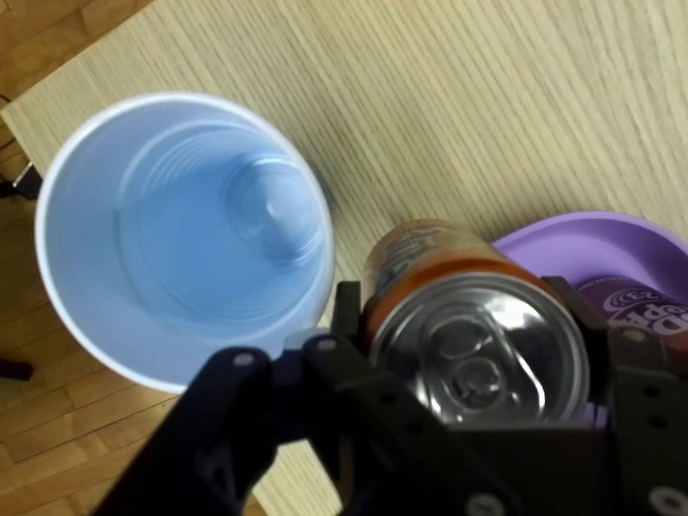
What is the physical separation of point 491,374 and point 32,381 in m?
1.275

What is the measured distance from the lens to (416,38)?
9.76 inches

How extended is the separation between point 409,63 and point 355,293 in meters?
0.141

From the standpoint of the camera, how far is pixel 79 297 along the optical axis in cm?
17.2

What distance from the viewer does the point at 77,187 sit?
16.8 centimetres

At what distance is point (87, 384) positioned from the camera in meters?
1.147

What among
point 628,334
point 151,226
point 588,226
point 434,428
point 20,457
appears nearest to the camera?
point 434,428

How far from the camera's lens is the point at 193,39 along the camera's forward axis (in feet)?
0.851

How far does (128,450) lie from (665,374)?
4.154ft

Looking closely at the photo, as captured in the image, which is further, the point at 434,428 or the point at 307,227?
the point at 307,227

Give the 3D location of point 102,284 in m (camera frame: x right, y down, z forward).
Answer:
(-0.083, 0.009, 0.183)

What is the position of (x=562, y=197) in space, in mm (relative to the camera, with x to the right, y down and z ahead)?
(108, -30, 256)

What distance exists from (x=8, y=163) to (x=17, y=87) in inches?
5.89

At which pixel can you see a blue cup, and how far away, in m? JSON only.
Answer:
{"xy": [184, 236], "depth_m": 0.230}

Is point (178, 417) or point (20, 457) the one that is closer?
point (178, 417)

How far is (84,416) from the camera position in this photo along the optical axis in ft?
3.823

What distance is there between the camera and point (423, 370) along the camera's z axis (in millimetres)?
138

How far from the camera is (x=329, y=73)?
0.256 metres
